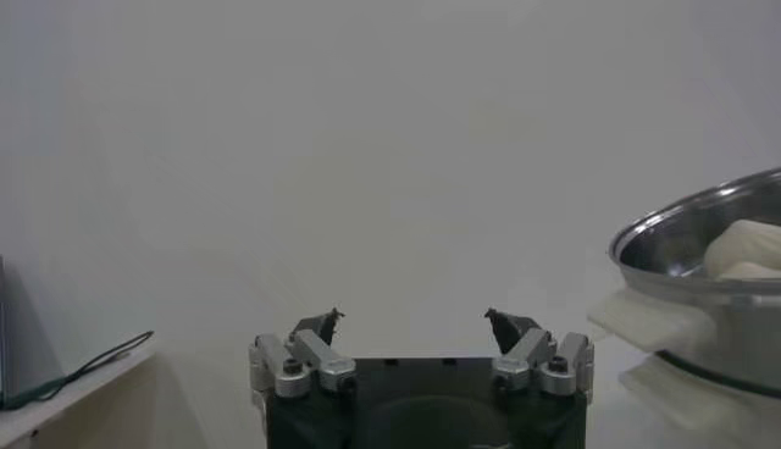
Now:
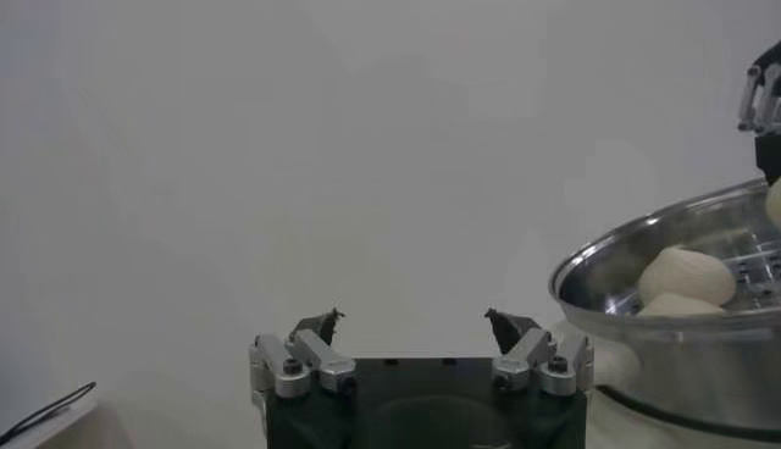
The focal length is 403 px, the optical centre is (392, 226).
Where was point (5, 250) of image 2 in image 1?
[72, 205]
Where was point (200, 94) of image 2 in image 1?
[252, 56]
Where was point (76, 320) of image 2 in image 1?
[134, 273]
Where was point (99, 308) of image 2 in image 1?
[155, 263]
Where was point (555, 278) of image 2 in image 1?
[617, 244]
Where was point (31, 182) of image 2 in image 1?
[94, 141]
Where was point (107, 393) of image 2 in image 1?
[163, 343]
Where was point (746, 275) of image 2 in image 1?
out of view
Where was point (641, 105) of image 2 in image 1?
[711, 72]
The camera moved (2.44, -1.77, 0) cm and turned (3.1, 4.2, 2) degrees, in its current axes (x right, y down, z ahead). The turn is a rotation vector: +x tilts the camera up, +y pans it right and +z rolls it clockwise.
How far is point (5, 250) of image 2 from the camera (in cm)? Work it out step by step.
Same point in image 1: (72, 205)
Lens distortion: small
Corrected for the turn = (72, 205) rotated by (-3.1, -4.2, -2) degrees = (21, 239)
Shift in x = 21 - 5 = 16 px
Pixels from centre = 21 - 392 = -371 px
Depth = (focal length × move right - pixels from centre × move ahead) / shift = (403 × 2.44 - (-371) × 0) / 16 = (983.32 - 0) / 16 = 983.32 / 16 = 61.5 cm
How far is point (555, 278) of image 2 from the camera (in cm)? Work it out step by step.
Same point in image 1: (617, 244)
Lens distortion: small
Corrected for the turn = (617, 244) rotated by (-3.1, -4.2, -2) degrees = (581, 258)
Shift in x = 581 - 555 = 26 px
Pixels from centre = 581 - 392 = 189 px
Depth = (focal length × move right - pixels from centre × move ahead) / shift = (403 × 2.44 - 189 × 0) / 26 = (983.32 - 0) / 26 = 983.32 / 26 = 37.8 cm
